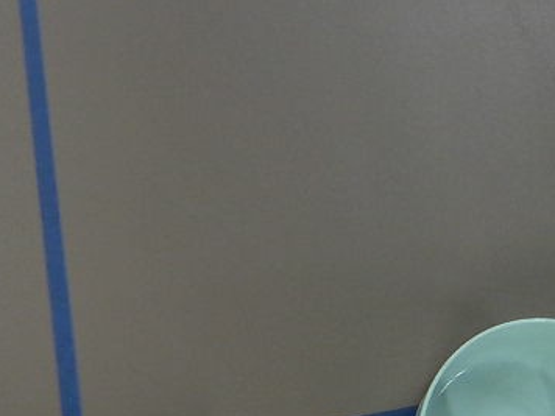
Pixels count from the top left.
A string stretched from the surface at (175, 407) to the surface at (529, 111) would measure 0.249 metres.
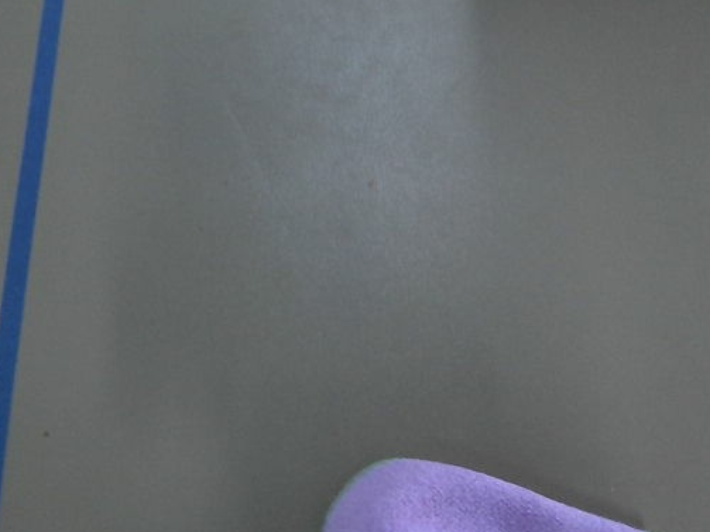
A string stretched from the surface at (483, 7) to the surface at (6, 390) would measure 0.279 metres.
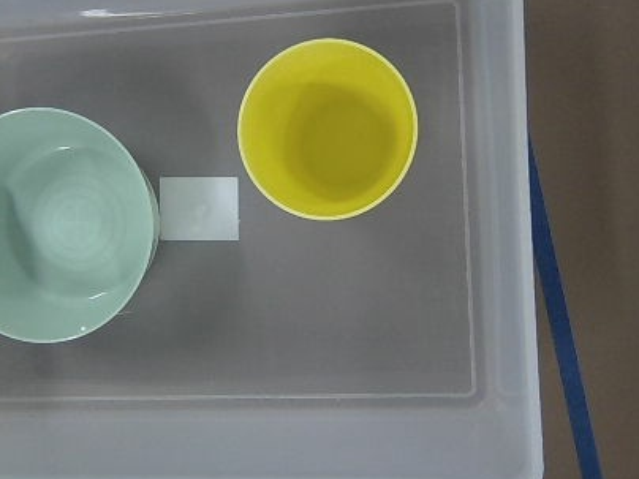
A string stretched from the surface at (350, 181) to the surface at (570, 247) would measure 0.117 metres.
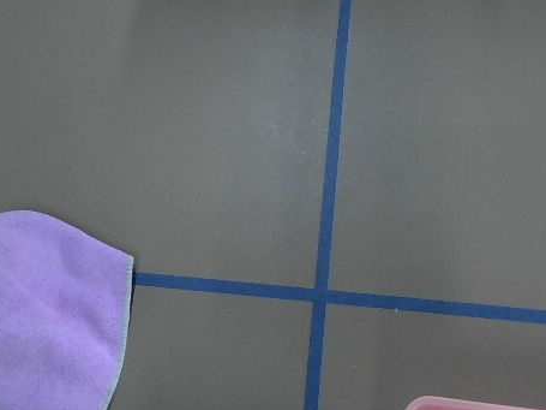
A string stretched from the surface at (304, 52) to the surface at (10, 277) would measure 0.302 metres.
